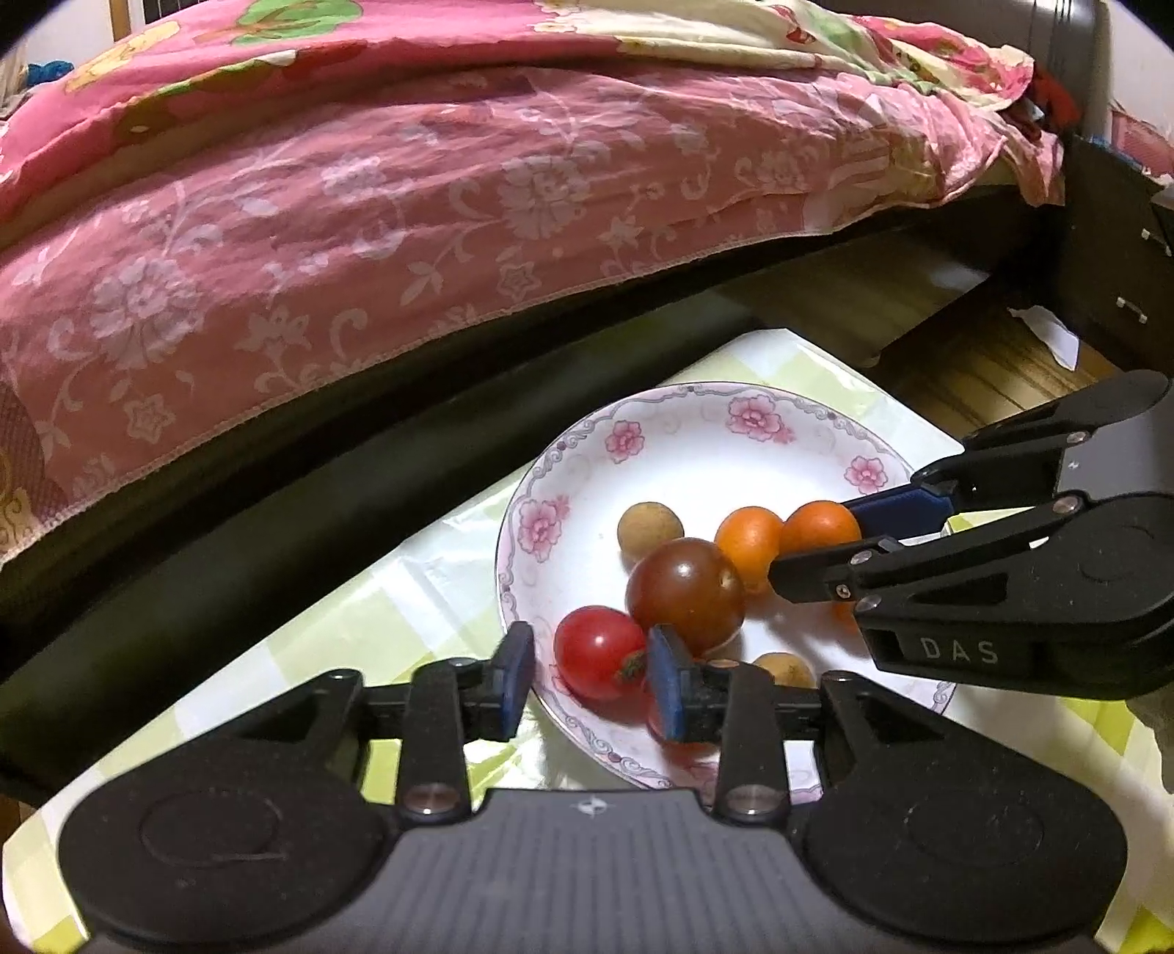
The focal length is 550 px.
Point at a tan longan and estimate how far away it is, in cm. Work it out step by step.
Position in the image: (650, 529)
Edges: (619, 547), (672, 510)
Size in the image = √((672 − 619)² + (547 − 510)²) = 65 px
Physical size ≈ 2.5 cm
Depth = focal length × physical size / size in the image = 550 × 2.5 / 65 = 21.2 cm
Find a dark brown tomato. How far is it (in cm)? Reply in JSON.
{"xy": [685, 596], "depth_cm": 17.4}
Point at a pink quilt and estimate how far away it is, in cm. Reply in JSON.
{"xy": [367, 184], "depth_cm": 16.6}
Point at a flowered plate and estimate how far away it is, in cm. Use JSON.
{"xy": [748, 419], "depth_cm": 24.8}
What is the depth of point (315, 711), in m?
0.085
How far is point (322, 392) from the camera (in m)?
0.196
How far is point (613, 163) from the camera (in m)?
0.214
